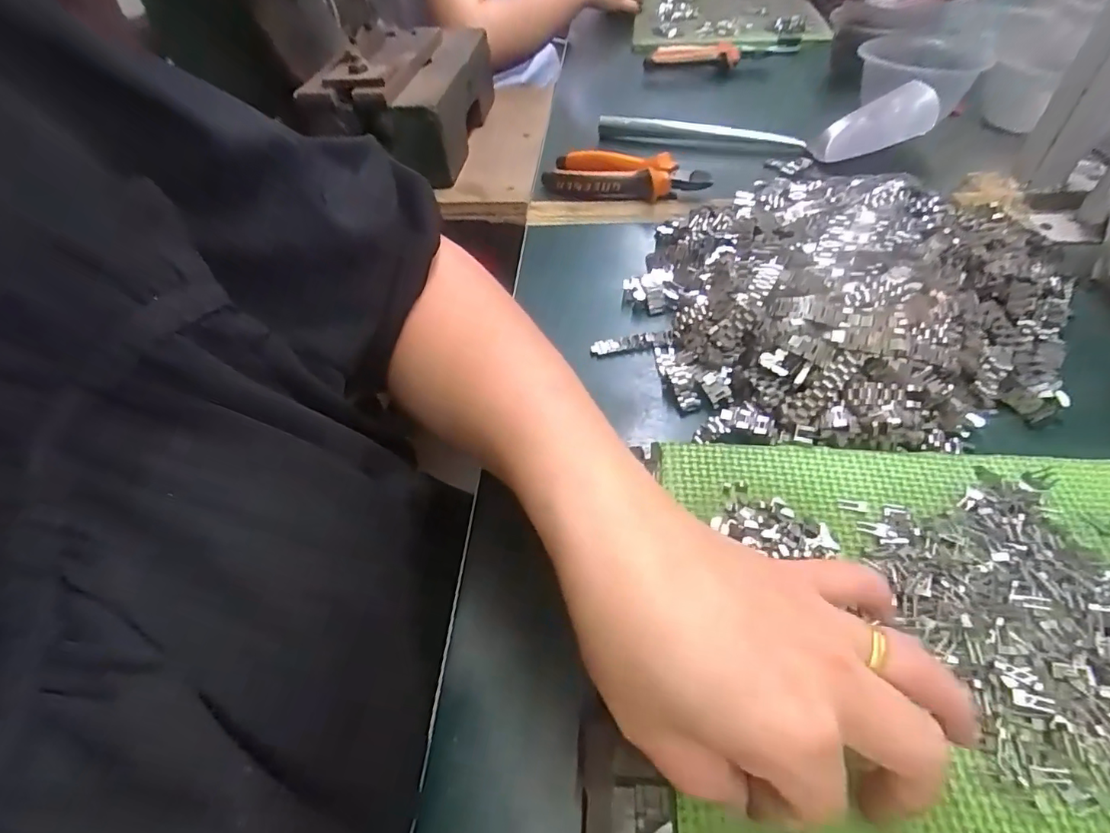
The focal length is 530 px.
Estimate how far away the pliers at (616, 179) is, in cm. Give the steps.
Edges: (542, 175), (712, 180)
Real size parallel to the image plane ≈ 15.8 cm
Size in the image = √((712 - 542)² + (180 - 175)²) = 170 px
Depth = focal length × real size / size in the image = 530 × 15.8 / 170 = 49.3 cm
